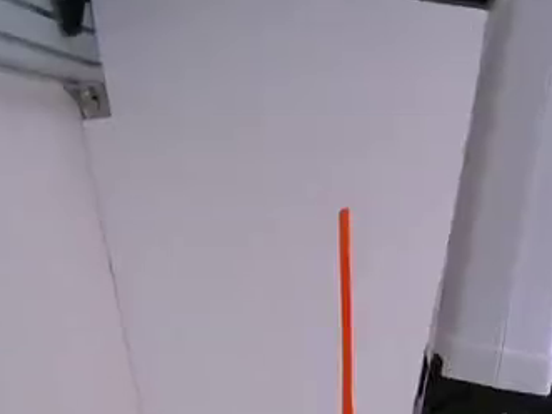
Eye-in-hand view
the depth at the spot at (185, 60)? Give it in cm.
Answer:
82.7 cm
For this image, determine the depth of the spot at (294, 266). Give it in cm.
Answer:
82.3 cm
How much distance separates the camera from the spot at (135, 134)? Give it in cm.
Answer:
84.3 cm
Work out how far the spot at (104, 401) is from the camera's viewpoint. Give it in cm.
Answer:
78.1 cm
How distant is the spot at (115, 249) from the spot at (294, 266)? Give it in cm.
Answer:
22.9 cm
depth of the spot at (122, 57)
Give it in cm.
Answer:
84.0 cm
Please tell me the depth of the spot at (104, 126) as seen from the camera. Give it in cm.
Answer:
84.9 cm
